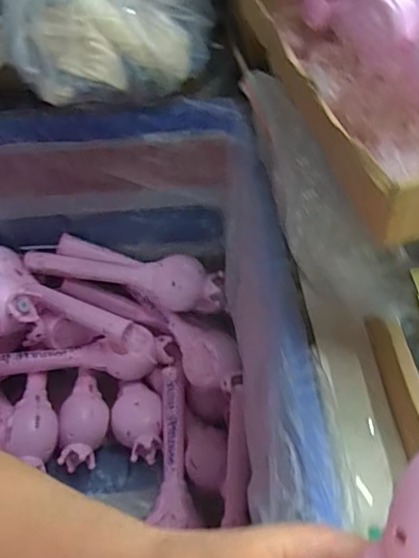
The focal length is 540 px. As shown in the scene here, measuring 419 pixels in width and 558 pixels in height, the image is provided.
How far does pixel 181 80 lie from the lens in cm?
70.2

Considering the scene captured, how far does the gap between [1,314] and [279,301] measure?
44.4 cm

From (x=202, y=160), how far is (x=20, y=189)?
0.272 m

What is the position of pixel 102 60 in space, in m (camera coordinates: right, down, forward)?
(-0.124, -0.254, 0.640)

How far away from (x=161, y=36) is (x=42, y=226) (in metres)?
0.353

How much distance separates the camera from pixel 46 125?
76.0 cm

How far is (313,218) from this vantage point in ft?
1.587

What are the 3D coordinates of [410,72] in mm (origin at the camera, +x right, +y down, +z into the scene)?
(147, -151, 393)

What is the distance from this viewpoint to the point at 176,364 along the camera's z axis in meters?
0.855

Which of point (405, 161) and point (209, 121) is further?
point (209, 121)

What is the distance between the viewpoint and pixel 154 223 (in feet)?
2.856

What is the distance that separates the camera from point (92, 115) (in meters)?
0.739

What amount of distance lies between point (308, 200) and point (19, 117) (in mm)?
460

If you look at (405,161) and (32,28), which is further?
(32,28)

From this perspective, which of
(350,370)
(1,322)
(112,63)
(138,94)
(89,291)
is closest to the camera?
(350,370)

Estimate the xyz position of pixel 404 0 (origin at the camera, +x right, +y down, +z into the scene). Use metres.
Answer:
(0.142, -0.203, 0.394)

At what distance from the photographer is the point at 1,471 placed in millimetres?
312

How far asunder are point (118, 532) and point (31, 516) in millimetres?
60

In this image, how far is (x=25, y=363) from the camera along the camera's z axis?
81.8 cm

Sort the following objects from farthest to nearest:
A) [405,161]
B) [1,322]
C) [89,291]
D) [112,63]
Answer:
[89,291]
[1,322]
[112,63]
[405,161]

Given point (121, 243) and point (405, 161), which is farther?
point (121, 243)

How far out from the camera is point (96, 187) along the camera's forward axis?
2.685ft

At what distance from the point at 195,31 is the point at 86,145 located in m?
0.219
